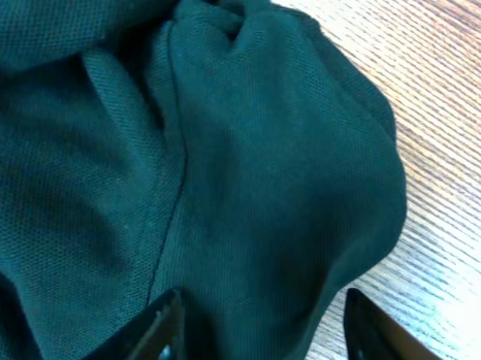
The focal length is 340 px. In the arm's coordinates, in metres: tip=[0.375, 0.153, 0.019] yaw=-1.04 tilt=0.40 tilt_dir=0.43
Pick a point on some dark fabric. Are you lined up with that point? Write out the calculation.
Dark fabric: at (166, 151)
Spot straight below the gripper: (262, 289)
Offset right in the image ≈ -0.031 m
Offset up in the image ≈ 0.044 m
Image right, in the arm's axes = (cos(yaw), sin(yaw)) = (cos(-1.04), sin(-1.04)) = (0.506, -0.862)
Image up, in the arm's axes = (-sin(yaw), cos(yaw)) = (0.862, 0.506)
Move = offset right * image right + offset up * image up = -0.031 * (0.506, -0.862) + 0.044 * (0.862, 0.506) = (0.022, 0.049) m
Goal = tip + move = (0.375, 0.153) + (0.022, 0.049) = (0.397, 0.202) m
Length of the move = sqrt(0.022^2 + 0.049^2) = 0.054 m
Lined up (within 0.02 m)? 0.054 >= 0.02, so no
